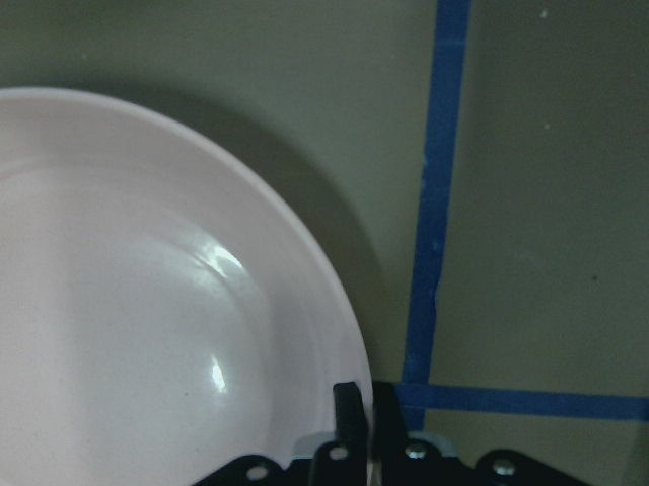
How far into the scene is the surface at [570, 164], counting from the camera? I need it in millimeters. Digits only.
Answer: 152
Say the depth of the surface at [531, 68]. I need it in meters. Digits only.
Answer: 0.146
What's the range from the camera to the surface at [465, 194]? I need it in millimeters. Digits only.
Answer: 156
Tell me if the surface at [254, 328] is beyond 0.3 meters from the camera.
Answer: no
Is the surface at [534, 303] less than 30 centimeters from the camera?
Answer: yes
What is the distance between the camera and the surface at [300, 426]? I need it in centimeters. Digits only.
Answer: 16.1
